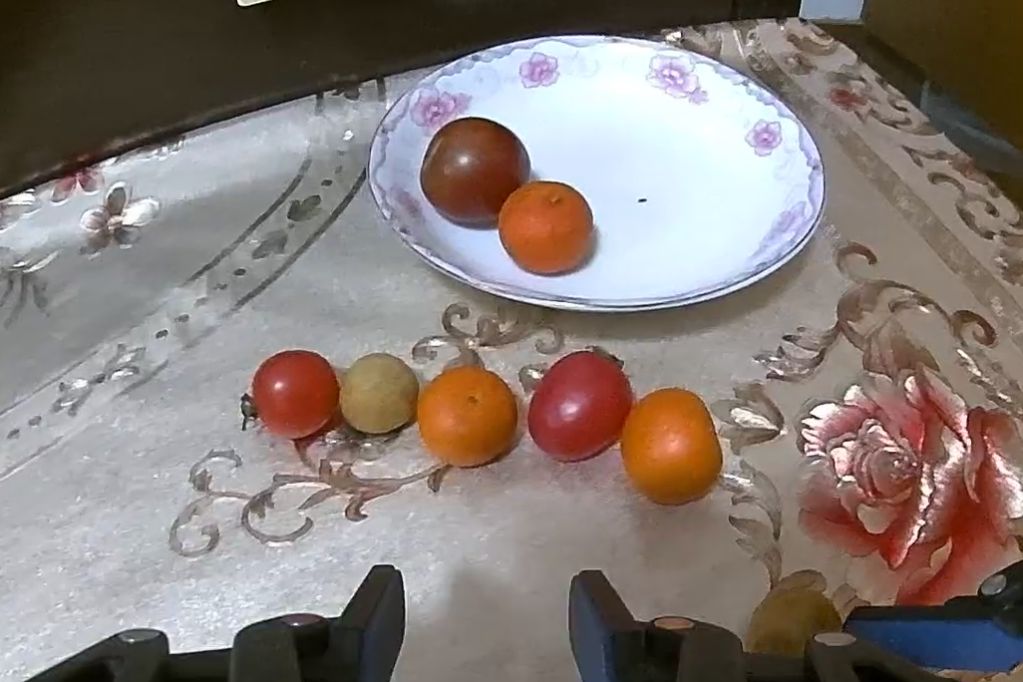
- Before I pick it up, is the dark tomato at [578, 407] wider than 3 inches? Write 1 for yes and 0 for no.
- 0
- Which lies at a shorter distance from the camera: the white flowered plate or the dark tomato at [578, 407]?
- the dark tomato
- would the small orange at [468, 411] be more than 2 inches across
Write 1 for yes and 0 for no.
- 0
